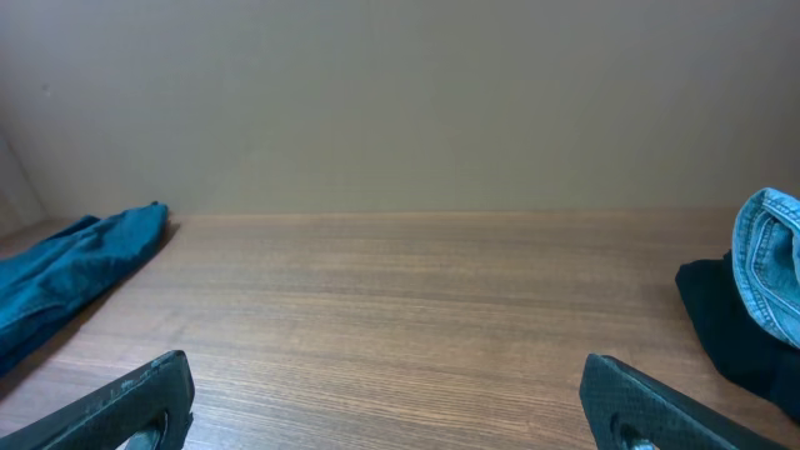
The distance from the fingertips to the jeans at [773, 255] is three hundred thirty millimetres.
